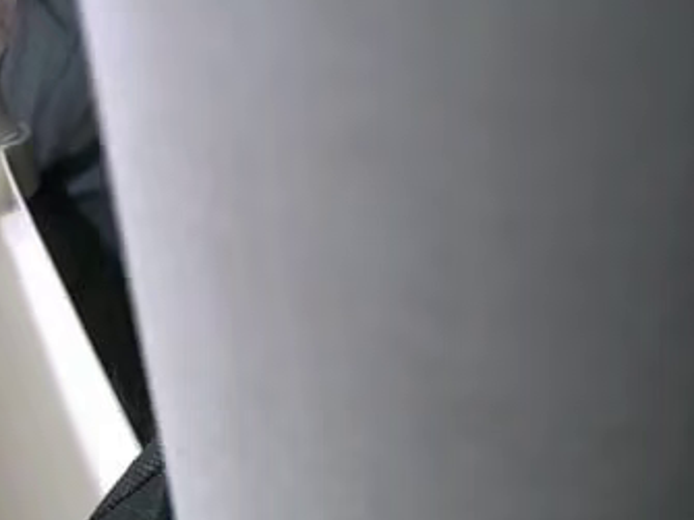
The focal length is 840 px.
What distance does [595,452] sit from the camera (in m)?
0.066

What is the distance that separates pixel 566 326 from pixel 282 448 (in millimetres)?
24

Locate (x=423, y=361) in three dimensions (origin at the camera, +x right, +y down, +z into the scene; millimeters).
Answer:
(6, 8, 62)

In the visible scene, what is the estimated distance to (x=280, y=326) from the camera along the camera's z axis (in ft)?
0.200

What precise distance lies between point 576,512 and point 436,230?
2.9cm

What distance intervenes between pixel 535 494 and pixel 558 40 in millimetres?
37

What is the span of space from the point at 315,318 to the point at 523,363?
0.052ft

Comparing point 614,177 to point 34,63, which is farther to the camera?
point 34,63

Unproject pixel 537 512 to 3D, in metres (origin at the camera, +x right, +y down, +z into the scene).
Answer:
(0.016, 0.021, 0.068)

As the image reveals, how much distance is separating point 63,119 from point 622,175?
42.6 cm

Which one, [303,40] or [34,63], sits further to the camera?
[34,63]

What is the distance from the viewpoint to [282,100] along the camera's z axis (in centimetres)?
5.0

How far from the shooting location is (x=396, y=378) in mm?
63

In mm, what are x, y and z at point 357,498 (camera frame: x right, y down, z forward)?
(1, 19, 68)

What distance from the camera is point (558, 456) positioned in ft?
0.217

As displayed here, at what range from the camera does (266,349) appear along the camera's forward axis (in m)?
0.062

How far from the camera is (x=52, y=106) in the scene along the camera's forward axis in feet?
1.514

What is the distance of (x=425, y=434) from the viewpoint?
0.217 feet

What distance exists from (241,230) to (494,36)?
21 millimetres

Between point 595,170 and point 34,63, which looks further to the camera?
point 34,63

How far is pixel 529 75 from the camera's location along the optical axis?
5.0cm
